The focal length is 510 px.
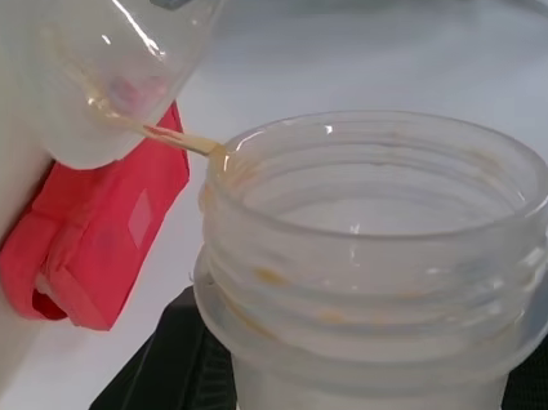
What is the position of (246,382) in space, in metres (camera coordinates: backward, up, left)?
(-0.071, -0.025, 0.004)

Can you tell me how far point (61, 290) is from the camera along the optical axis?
1.498 ft

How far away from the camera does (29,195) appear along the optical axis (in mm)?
456

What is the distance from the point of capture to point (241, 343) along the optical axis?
67 mm

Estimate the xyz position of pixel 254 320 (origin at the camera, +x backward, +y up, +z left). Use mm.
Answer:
(-67, -15, 3)

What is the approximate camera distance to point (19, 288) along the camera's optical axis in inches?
17.77

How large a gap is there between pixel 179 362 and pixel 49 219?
0.419 meters

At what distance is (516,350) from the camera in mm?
64

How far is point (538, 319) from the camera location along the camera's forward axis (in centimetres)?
6.6

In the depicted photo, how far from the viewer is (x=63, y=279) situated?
44.6 cm

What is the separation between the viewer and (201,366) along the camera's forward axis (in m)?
0.064

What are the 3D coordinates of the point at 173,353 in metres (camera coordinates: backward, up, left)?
(-0.066, -0.019, 0.013)

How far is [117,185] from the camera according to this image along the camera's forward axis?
47.9 cm
